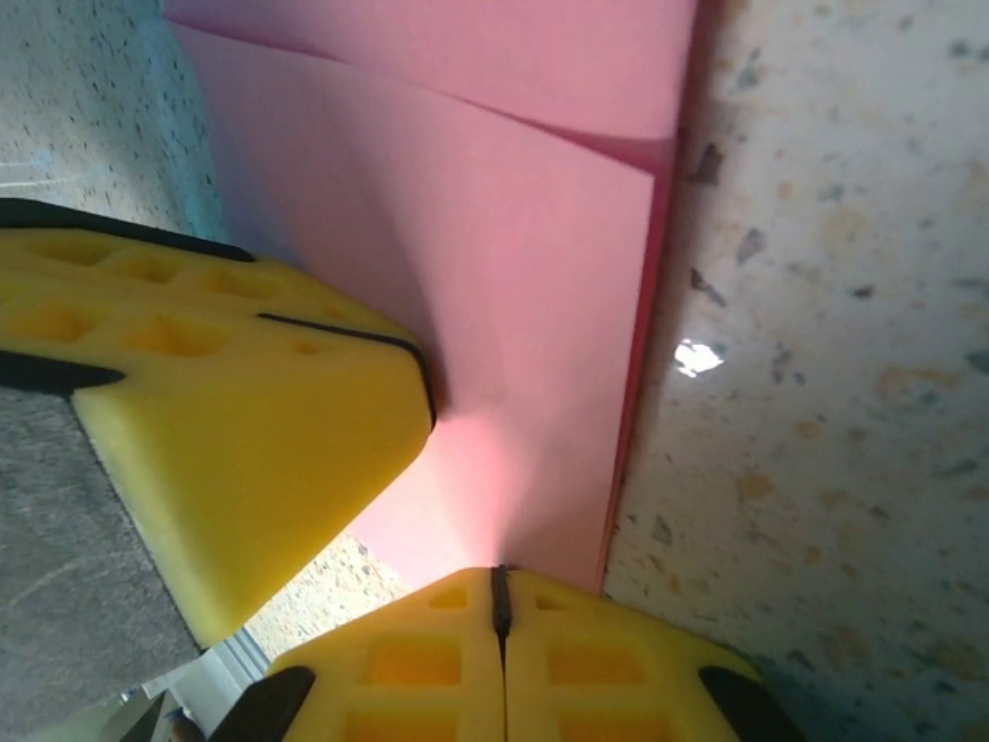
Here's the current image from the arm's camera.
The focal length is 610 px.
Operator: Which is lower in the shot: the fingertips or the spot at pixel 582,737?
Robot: The spot at pixel 582,737.
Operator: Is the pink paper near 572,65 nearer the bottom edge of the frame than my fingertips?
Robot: No.
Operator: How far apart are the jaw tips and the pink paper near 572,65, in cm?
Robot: Around 7.4 cm.
